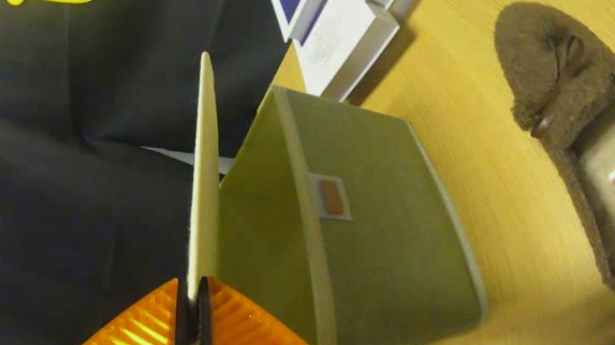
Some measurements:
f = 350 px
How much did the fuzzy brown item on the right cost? I can't tell its price from the photo.
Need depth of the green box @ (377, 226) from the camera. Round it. ~26cm
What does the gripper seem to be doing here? It seems to be opening or closing the lid of a greenish box.
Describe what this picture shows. Orange gripper fingers are at the edge of a greenish box on a wooden surface, with black material on the left, a white object at the top and a fuzzy brown item on the right.
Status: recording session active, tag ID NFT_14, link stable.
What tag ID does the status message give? NFT_14
